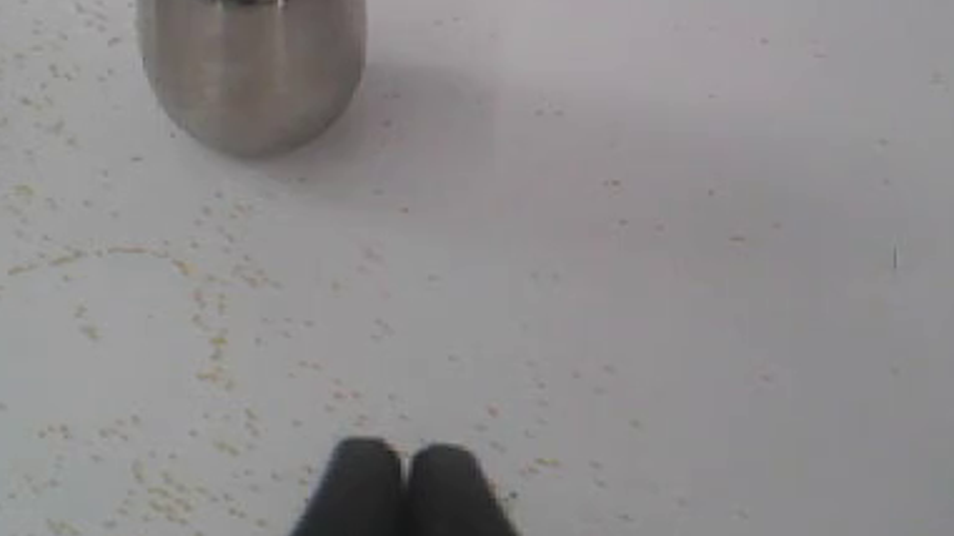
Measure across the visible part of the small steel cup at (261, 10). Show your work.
Actual size ≈ 7.0 cm
Endpoints: (138, 10), (364, 10)
Apparent size = 364 - 138 = 226 px
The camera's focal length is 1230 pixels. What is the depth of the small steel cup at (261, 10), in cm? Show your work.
Distance from the camera = focal length * actual size / apparent size = 1230 * 7.0 / 226 = 38.1 cm
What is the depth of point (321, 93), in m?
0.400
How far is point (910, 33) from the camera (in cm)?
48.2
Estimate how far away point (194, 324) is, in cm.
37.7
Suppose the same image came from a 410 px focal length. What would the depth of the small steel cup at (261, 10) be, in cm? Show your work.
Distance from the camera = focal length * actual size / apparent size = 410 * 7.0 / 226 = 12.7 cm
